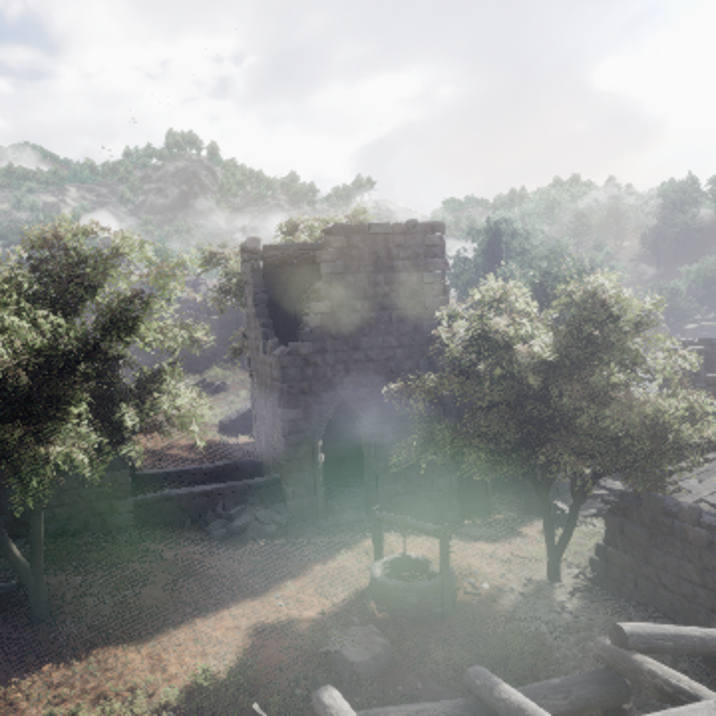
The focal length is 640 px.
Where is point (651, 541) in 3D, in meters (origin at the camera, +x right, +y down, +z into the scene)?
(6.54, 4.14, 14.41)

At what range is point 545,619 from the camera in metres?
14.1

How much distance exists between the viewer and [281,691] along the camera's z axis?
1154 cm

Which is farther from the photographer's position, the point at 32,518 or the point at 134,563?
the point at 134,563

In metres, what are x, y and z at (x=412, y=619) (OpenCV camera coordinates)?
(1.18, 5.81, 14.17)

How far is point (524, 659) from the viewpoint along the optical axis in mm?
12562

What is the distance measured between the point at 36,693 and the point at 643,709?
10.9 metres

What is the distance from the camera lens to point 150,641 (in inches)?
493

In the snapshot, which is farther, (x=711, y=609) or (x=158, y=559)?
(x=158, y=559)

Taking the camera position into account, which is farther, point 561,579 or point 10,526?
point 10,526

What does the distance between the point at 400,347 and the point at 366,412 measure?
247cm

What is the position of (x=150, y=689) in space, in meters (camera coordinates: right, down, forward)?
(-3.69, 5.87, 11.25)

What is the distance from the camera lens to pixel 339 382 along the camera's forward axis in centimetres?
2071

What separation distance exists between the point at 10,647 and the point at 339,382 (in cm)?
1139

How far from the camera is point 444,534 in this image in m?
14.2

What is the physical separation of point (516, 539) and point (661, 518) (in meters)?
6.60

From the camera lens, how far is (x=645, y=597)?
14677 millimetres

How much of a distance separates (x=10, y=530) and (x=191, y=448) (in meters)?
12.0

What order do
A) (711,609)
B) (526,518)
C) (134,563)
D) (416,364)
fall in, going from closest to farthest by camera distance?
(711,609) → (134,563) → (416,364) → (526,518)

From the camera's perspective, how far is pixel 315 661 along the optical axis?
12413 mm

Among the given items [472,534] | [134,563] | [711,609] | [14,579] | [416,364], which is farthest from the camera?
[416,364]

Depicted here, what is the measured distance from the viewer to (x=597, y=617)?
46.7 ft

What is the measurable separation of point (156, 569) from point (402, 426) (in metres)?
9.16
